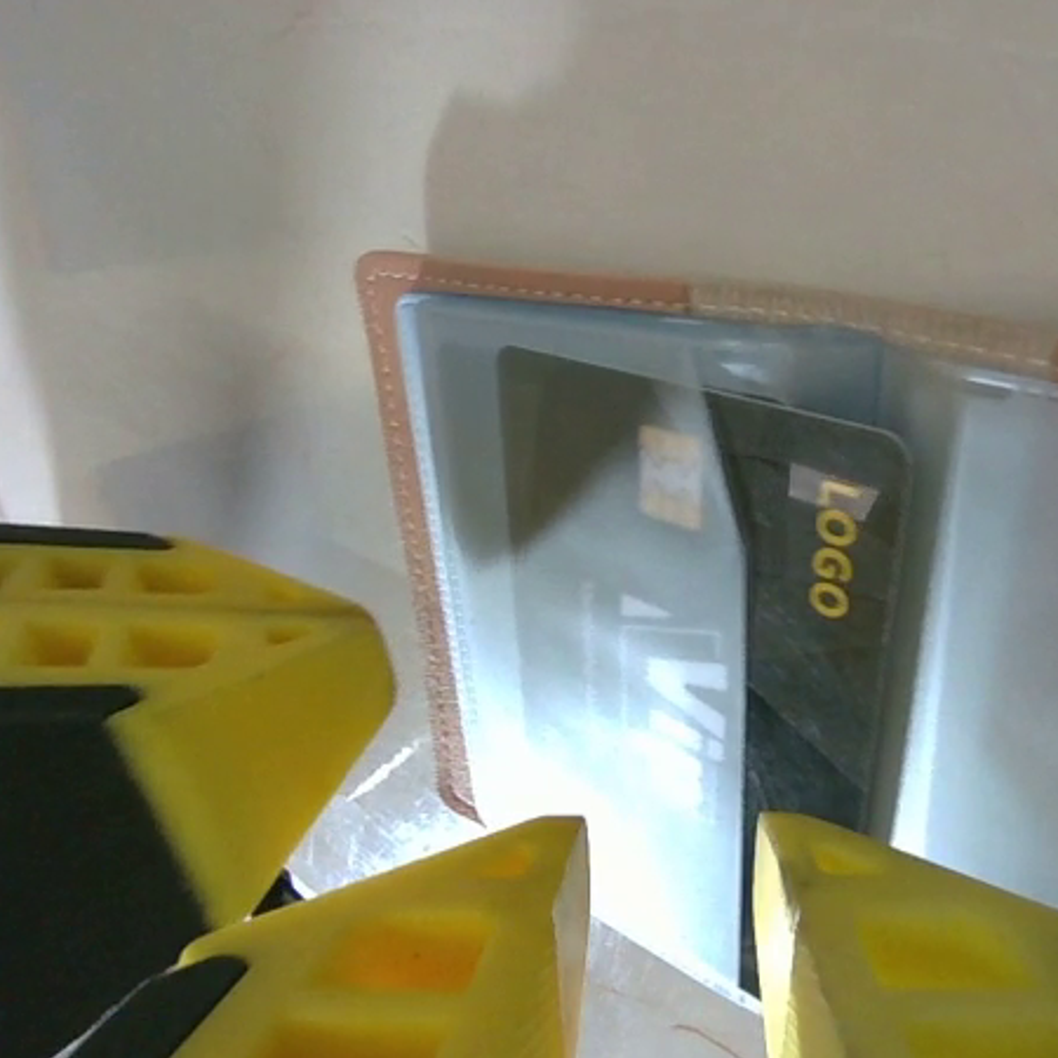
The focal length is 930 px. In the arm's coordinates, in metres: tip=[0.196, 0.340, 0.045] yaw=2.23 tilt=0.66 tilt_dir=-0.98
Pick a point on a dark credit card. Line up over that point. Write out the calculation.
Dark credit card: pixel (819, 638)
Where the gripper would land: (798, 745)
Gap right in the image ≈ 0.001 m
Gap up in the image ≈ 0.017 m
Image right, in the arm's axes = (cos(yaw), sin(yaw)) = (cos(2.23), sin(2.23)) = (-0.612, 0.790)
Image up, in the arm's axes = (-sin(yaw), cos(yaw)) = (-0.790, -0.612)
Move = gap right × image right + gap up × image up = 0.001 × (-0.612, 0.790) + 0.017 × (-0.790, -0.612) = (-0.014, -0.010) m
New position = tip + move = (0.196, 0.340) + (-0.014, -0.010) = (0.182, 0.330) m
Length of the move = √((-0.014)² + (-0.010)²) = 0.017 m
Lined up to begin with (within 0.02 m)? 0.017 < 0.02, so yes
